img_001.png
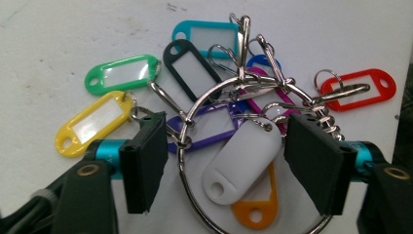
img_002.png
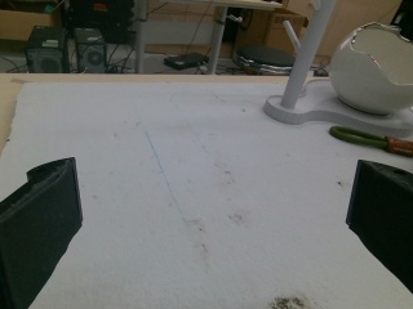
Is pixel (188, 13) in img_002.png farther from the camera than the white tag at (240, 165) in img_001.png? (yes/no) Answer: yes
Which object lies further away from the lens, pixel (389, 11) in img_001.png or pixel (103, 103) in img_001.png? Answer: pixel (389, 11) in img_001.png
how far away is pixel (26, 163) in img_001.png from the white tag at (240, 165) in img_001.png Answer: 4.6 inches
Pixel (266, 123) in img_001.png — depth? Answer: 4.1 inches
